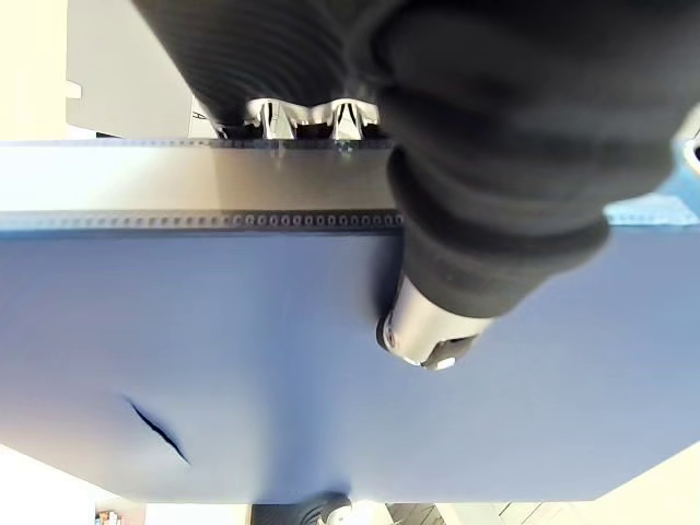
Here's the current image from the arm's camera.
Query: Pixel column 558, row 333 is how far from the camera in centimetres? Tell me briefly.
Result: The distance from the camera to pixel column 558, row 333 is 10.3 cm.
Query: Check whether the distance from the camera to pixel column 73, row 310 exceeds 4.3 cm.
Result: yes
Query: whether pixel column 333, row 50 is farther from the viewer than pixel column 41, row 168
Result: no
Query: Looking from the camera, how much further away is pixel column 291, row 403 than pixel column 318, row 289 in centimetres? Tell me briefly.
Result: Pixel column 291, row 403 sits deeper in the scene than pixel column 318, row 289, by 4.7 cm.
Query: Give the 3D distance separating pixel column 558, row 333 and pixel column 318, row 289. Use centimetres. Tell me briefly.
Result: Going straight from pixel column 558, row 333 to pixel column 318, row 289 covers 7.6 cm.
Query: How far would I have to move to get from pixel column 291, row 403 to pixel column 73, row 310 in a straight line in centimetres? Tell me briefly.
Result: The distance of pixel column 291, row 403 from pixel column 73, row 310 is about 7.9 cm.
